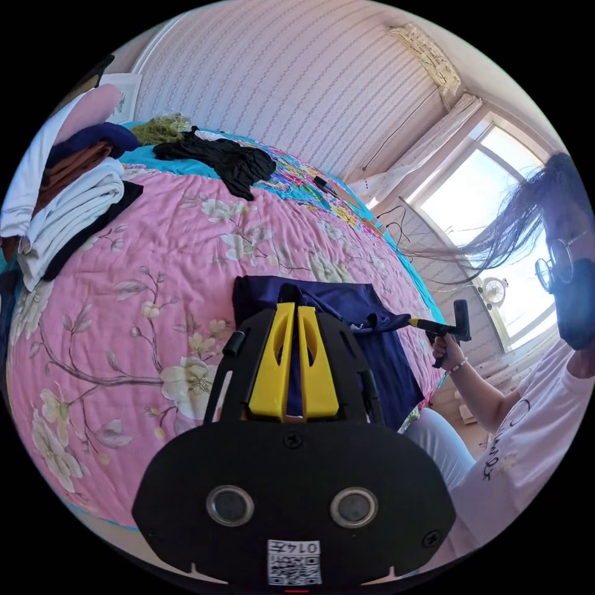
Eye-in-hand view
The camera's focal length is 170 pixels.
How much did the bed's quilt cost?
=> The photo can't show what the quilt cost, so I can't tell.
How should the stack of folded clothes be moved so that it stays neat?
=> Support it from underneath and keep it level so the folds don't come undone.
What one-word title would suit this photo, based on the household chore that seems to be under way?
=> Laundry
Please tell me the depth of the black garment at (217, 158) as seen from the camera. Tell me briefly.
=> About 0.577 m.
